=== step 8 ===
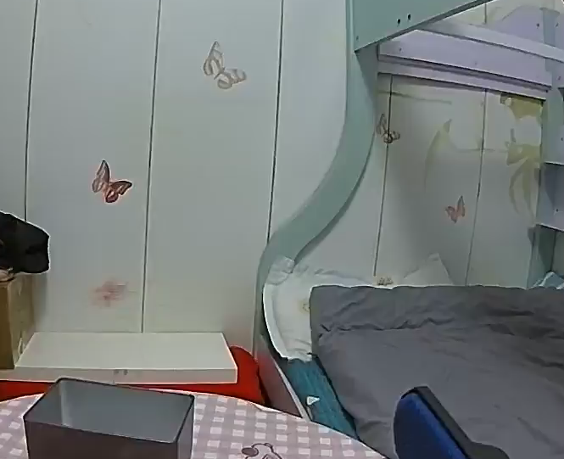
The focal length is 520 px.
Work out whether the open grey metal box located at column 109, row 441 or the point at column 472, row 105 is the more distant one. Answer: point at column 472, row 105
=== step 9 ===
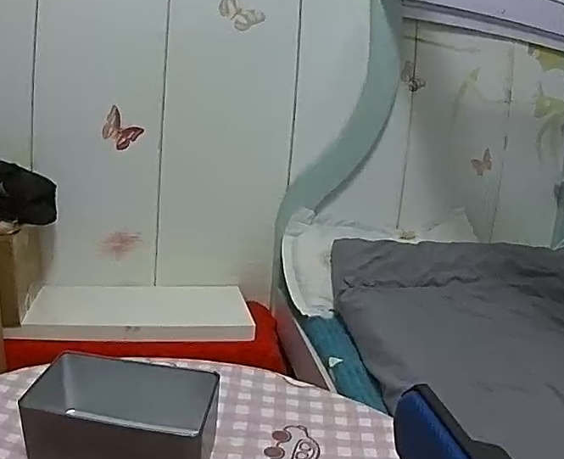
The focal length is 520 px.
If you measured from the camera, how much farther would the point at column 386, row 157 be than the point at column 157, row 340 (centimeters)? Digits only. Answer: 35
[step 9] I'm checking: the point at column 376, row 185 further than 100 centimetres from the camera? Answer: Yes
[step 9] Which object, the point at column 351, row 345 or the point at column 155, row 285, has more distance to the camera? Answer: point at column 155, row 285
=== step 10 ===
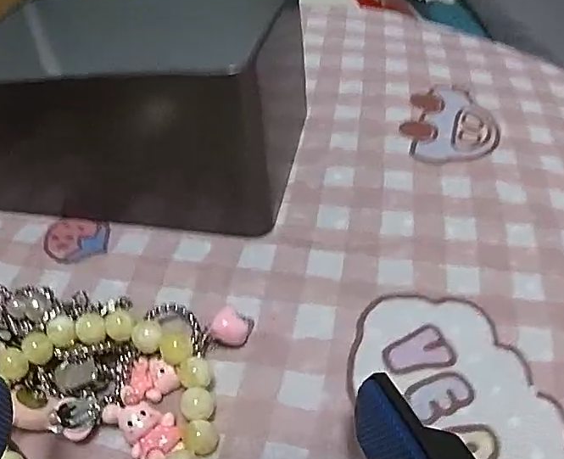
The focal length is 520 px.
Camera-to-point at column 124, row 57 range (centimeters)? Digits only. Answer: 16
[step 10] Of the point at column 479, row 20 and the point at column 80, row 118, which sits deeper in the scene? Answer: point at column 479, row 20
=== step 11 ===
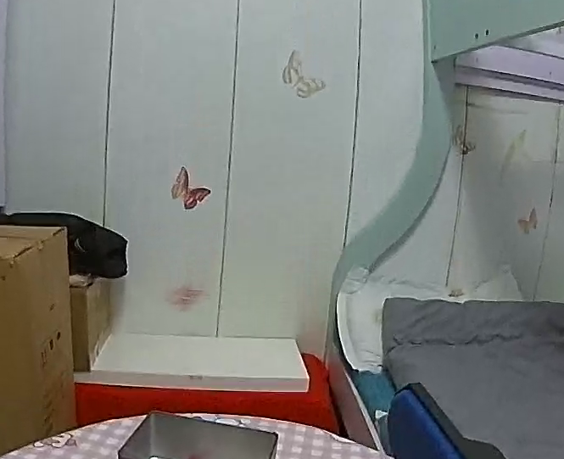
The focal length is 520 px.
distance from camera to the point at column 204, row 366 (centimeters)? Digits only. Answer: 150
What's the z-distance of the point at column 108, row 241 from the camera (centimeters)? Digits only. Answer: 144
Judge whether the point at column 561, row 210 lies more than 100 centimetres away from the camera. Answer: Yes
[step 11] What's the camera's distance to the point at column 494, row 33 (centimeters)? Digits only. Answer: 118
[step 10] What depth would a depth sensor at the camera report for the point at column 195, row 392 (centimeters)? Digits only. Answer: 14
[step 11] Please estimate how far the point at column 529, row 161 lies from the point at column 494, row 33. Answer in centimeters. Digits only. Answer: 71
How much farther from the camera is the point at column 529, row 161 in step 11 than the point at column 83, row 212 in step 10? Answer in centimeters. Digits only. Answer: 155
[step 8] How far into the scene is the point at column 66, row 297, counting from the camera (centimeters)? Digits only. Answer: 158
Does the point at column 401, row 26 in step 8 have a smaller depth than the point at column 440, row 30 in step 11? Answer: Yes
